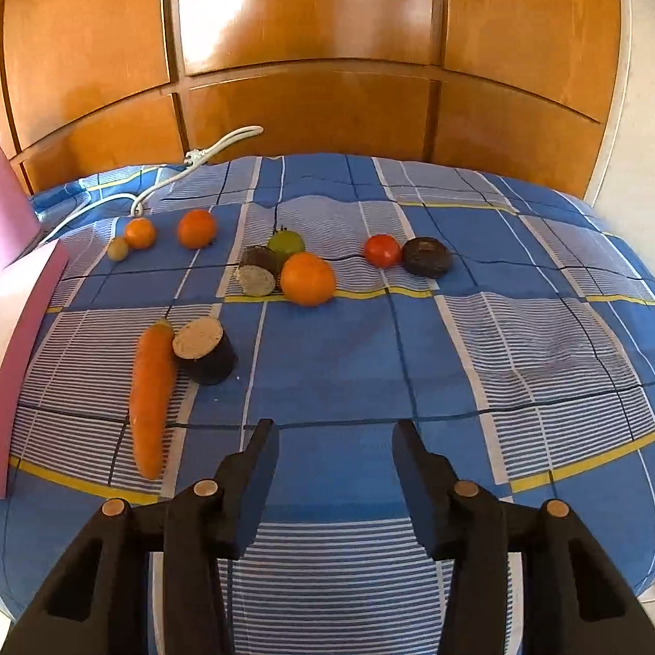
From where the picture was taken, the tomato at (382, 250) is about 250 millimeters away.
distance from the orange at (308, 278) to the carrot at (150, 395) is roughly 126 millimeters
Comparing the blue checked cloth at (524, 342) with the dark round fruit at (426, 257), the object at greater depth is the dark round fruit.
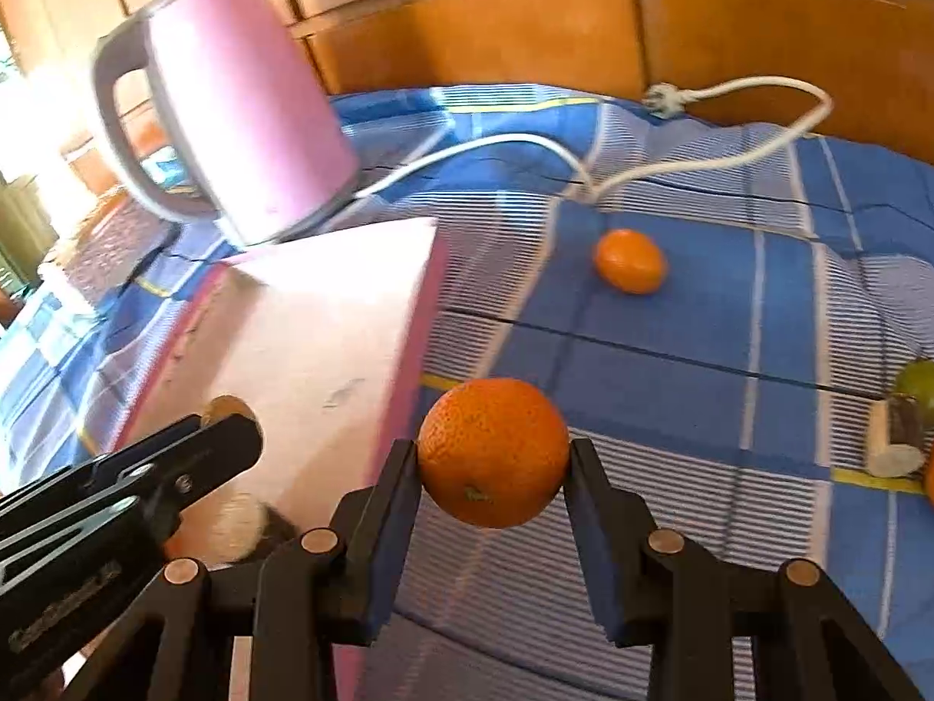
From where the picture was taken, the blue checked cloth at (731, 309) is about 225 millimeters away.
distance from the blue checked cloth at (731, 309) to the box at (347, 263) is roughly 239 millimeters
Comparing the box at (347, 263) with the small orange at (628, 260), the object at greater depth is the box.
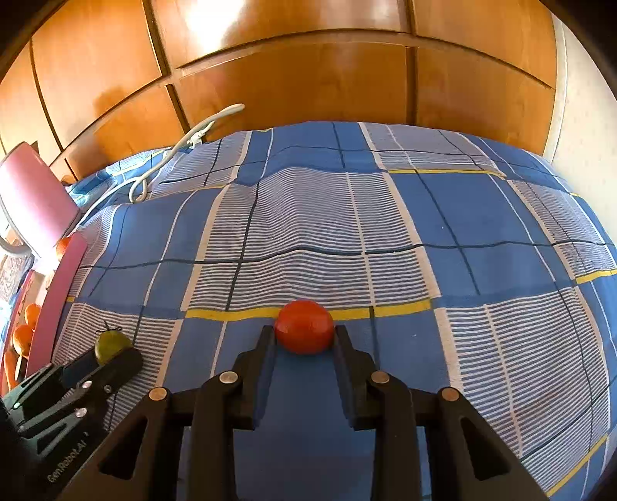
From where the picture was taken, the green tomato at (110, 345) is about 111 millimeters away.
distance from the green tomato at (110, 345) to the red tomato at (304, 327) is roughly 130 millimeters
